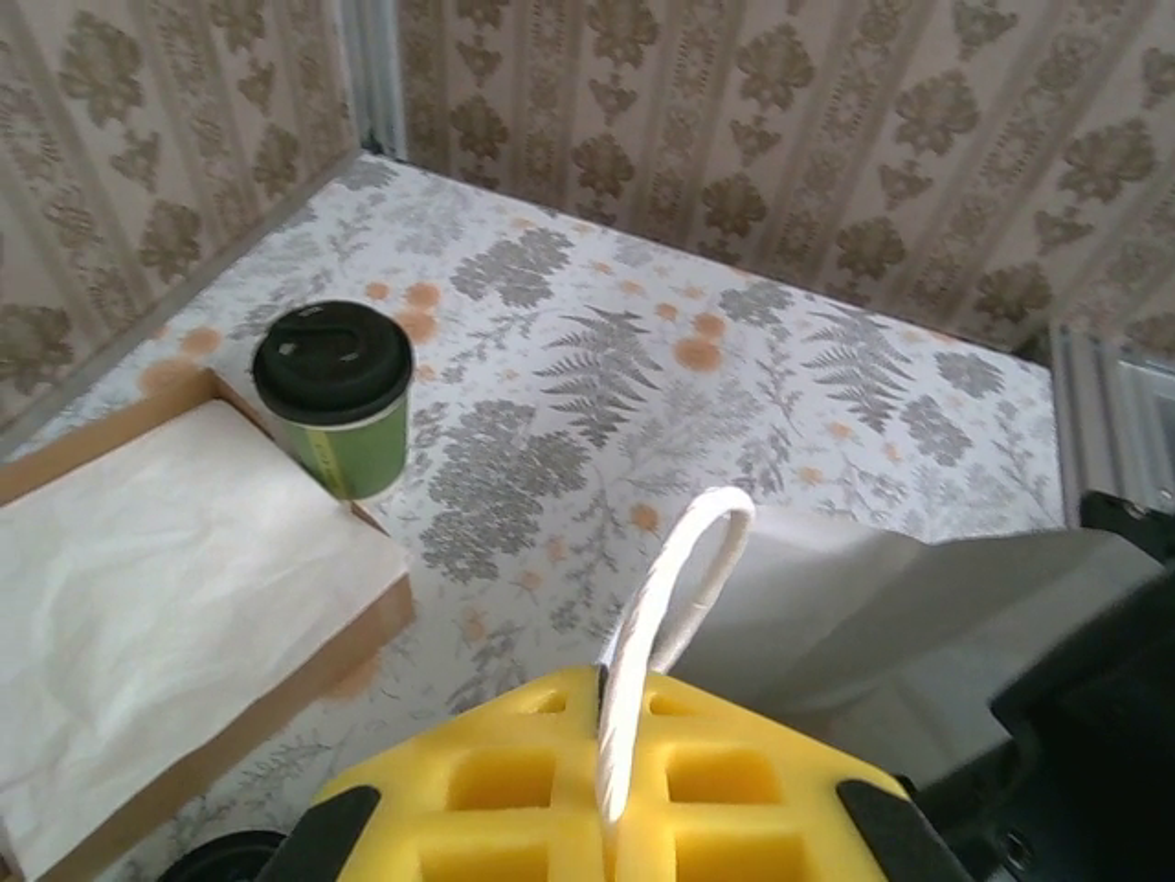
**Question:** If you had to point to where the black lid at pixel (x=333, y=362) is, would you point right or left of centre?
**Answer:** left

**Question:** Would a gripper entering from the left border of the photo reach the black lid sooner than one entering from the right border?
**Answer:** yes

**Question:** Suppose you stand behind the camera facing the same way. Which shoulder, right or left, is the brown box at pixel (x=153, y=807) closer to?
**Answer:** left

